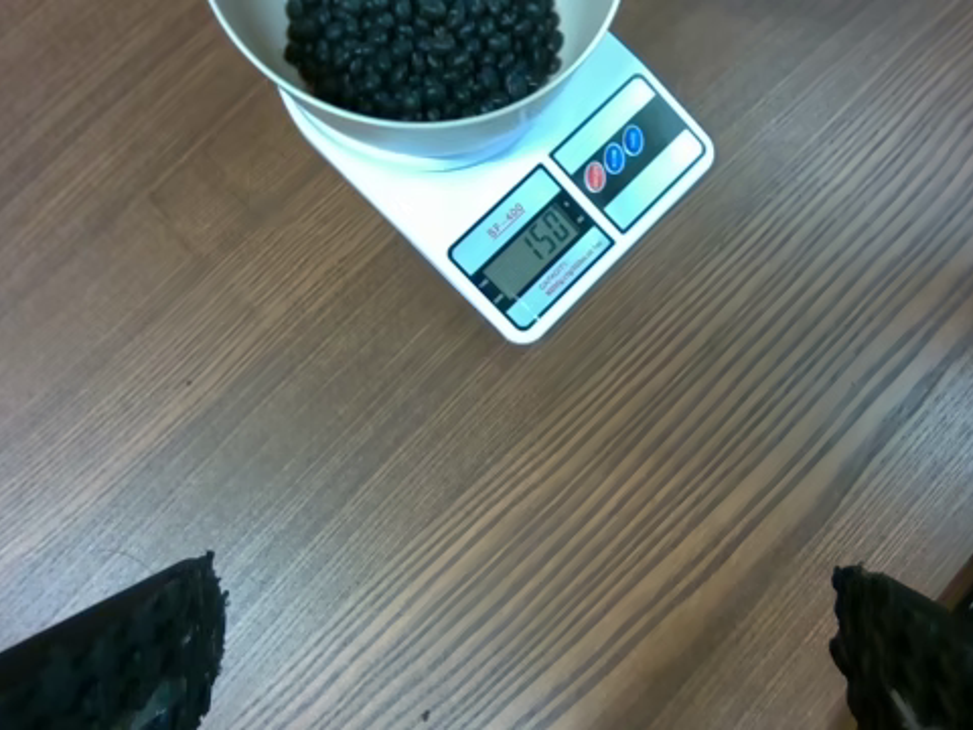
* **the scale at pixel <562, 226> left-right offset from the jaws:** right 0.9 cm
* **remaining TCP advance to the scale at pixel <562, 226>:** 25.7 cm
